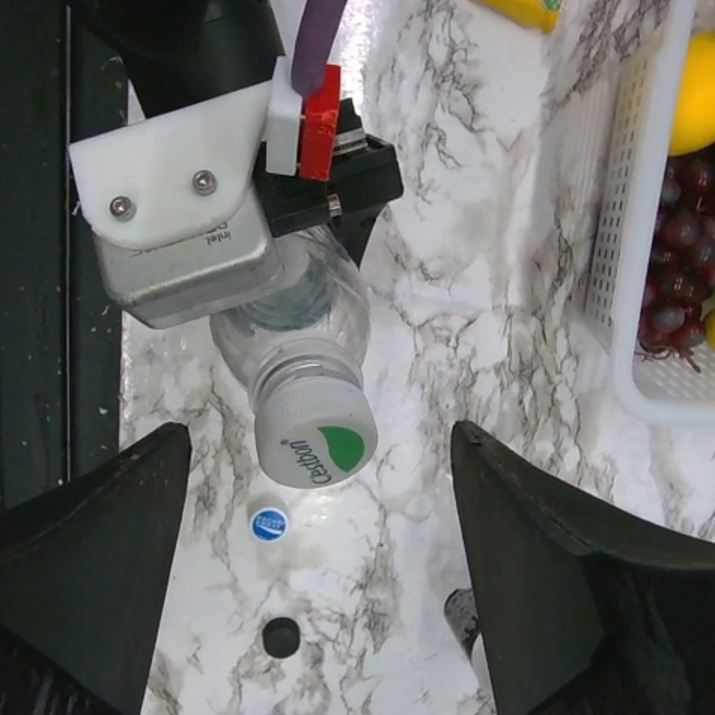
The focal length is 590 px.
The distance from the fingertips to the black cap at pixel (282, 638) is 37.4cm.
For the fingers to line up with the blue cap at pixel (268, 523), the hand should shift 4.7cm left.
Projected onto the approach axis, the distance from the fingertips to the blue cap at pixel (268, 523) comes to 10.4cm.
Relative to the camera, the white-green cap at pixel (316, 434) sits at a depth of 14.8cm.
